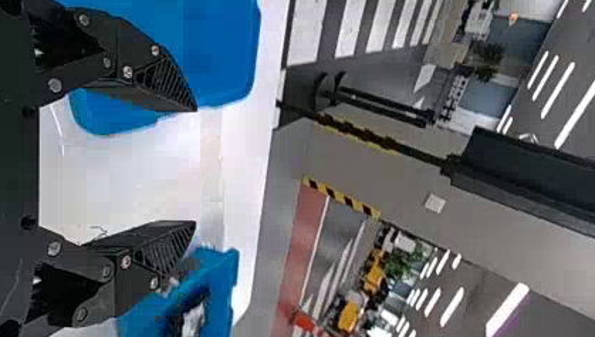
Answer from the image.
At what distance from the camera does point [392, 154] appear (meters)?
About 2.44 meters.
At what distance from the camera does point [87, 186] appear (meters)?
About 0.37 meters.
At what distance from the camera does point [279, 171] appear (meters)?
About 2.54 meters.
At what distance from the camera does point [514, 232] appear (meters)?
About 2.16 meters.
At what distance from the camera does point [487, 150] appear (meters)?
About 1.48 meters.
